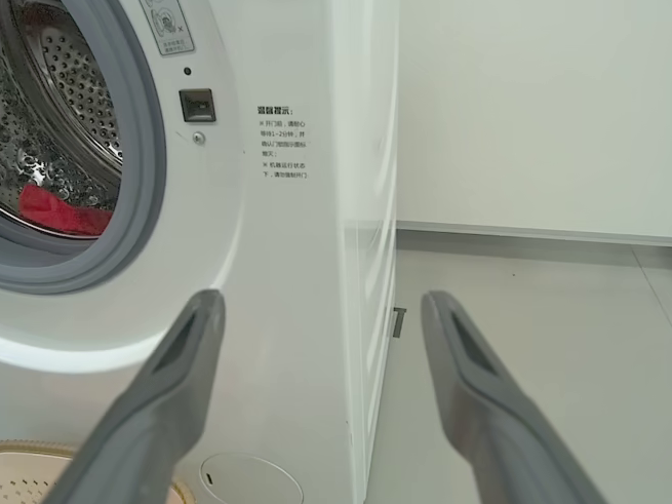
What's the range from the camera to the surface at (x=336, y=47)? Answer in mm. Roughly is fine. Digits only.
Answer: 279
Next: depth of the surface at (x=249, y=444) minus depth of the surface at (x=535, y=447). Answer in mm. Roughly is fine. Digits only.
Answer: 371
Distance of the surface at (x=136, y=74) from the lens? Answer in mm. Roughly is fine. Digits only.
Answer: 312
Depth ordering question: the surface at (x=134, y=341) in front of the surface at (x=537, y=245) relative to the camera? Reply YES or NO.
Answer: YES
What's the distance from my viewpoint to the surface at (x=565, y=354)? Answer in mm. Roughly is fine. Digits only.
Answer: 756
